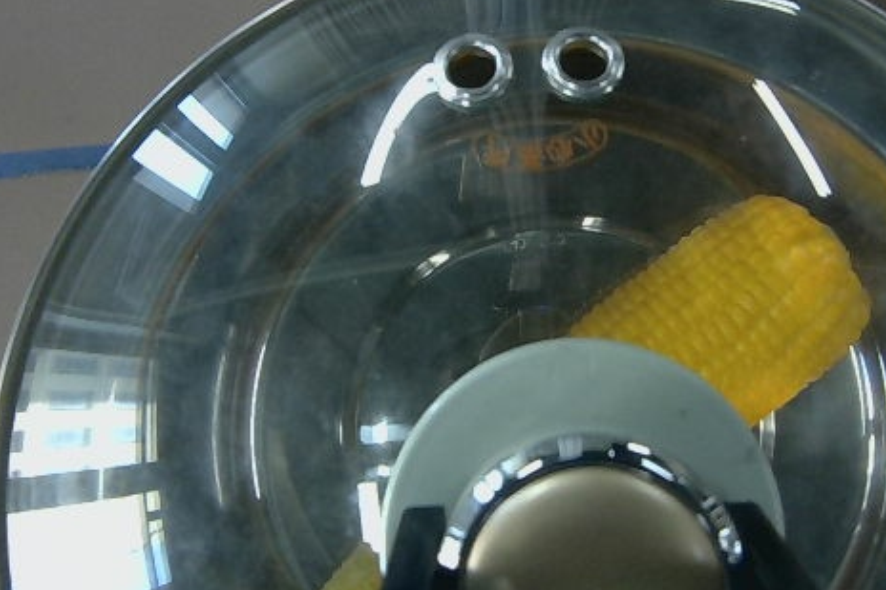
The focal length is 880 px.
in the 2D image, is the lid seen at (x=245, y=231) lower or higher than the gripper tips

higher

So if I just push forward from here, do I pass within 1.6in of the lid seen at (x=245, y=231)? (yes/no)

no

